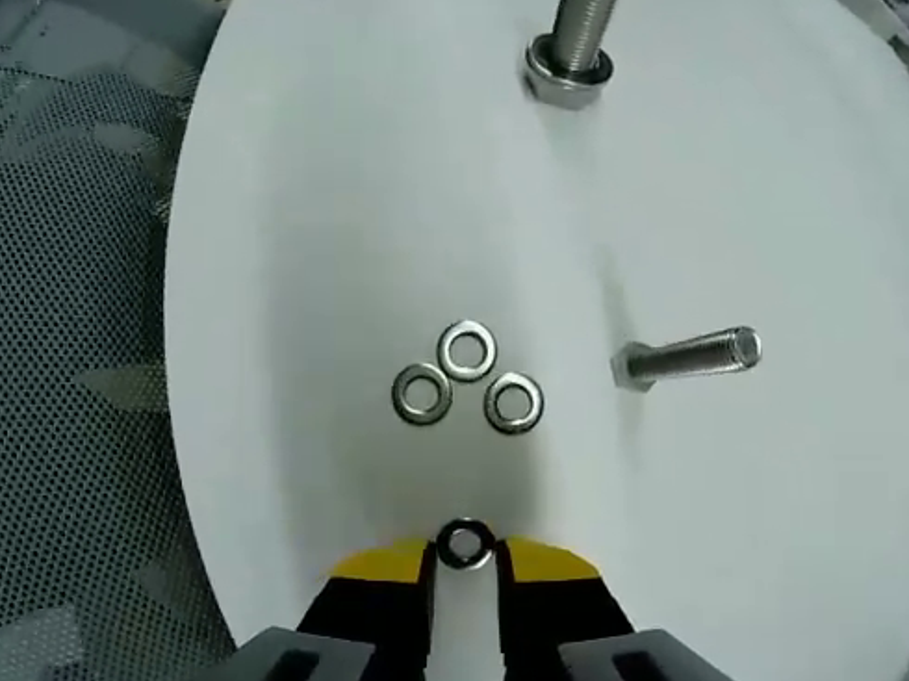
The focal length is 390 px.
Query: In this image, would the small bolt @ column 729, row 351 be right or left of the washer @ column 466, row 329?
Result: right
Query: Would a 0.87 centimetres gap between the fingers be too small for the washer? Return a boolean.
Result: true
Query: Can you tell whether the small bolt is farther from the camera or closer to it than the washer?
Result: closer
